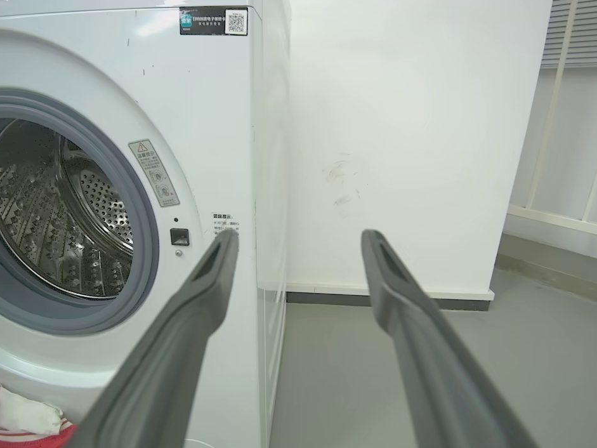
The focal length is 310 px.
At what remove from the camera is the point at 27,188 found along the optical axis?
2.122ft

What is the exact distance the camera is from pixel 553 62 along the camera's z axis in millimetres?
1184

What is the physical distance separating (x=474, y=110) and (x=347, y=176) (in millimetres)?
383

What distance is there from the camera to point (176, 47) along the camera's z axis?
11.59 inches

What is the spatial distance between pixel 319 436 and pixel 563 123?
1.435 meters

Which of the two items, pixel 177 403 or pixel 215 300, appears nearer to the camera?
pixel 177 403

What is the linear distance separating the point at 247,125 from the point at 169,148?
0.087 m

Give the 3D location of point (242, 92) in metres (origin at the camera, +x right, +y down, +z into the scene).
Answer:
(-0.055, -0.129, 0.305)

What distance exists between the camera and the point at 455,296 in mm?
1018

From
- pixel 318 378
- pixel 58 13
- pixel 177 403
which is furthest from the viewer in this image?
pixel 318 378

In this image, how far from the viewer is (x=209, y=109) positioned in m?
0.312

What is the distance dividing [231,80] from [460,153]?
0.790 m

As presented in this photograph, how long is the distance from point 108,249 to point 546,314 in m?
1.349

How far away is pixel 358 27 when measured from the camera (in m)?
0.806

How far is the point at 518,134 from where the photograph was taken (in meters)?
0.856

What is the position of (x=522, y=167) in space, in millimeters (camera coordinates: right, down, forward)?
(953, -243, 1326)

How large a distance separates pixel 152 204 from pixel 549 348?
42.95 inches

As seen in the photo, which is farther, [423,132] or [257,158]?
[423,132]

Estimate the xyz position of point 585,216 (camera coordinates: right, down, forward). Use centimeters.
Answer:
(114.5, -3.2, 122.5)

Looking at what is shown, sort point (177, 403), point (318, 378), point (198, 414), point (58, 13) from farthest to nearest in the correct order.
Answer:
point (318, 378) > point (198, 414) > point (58, 13) > point (177, 403)

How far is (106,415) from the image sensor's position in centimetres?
5.4

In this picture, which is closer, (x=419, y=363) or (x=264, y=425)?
(x=419, y=363)

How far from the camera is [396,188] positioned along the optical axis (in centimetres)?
93.6
